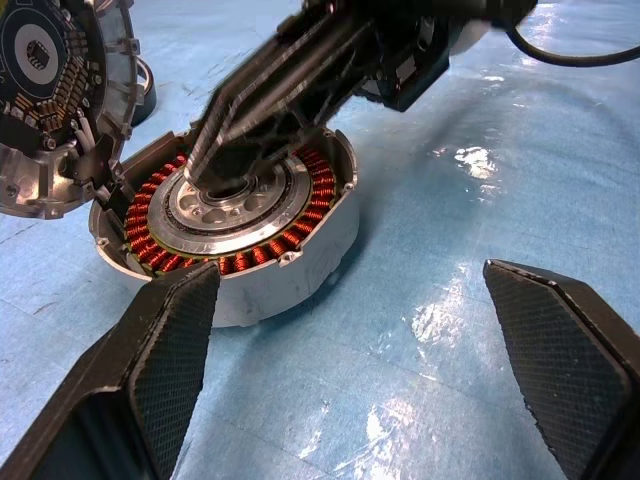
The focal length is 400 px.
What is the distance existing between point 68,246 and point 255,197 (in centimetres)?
9.7

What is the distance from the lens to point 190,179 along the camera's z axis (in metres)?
0.135

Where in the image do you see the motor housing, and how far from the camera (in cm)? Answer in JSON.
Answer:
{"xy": [300, 240], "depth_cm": 12.6}

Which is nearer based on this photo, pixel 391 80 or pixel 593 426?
pixel 593 426

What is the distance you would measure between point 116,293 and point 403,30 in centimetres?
14.1

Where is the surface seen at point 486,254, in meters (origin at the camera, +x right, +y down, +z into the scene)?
(0.063, 0.004, 0.148)

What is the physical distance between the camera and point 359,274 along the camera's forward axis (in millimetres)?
147

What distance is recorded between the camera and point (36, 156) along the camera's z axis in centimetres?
11.3

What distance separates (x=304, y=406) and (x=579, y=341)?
0.247 ft

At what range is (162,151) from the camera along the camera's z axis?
0.162 meters

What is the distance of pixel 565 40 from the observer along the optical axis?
272 millimetres

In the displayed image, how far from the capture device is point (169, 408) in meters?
0.071

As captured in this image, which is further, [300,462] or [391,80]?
[391,80]

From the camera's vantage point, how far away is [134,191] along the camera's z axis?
15.4cm

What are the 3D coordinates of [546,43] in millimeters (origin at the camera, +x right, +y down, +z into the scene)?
(158, -140, 271)

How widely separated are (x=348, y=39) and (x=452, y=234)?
0.083 meters

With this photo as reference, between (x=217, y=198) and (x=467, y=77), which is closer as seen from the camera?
(x=217, y=198)

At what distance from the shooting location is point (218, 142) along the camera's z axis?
0.120 m

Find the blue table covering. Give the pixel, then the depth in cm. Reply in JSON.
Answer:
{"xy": [481, 300], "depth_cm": 13.4}
